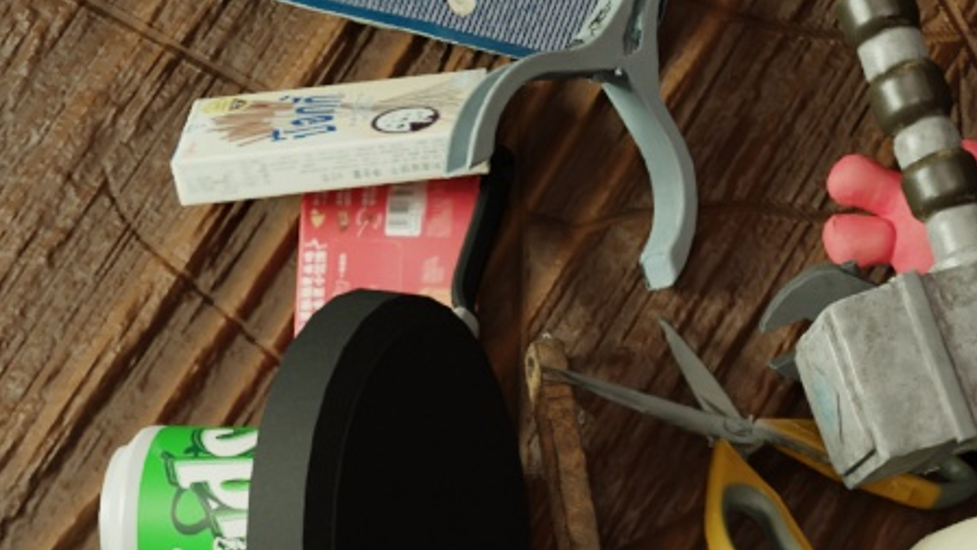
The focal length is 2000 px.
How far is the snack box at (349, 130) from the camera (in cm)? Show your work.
Edges: (171, 156), (456, 123)
Real size ≈ 14.2 cm
Apparent size = √((456 − 171)² + (156 − 123)²) = 287 px
Depth = focal length × real size ÷ apparent size = 2000 × 14.2 ÷ 287 = 99.0 cm
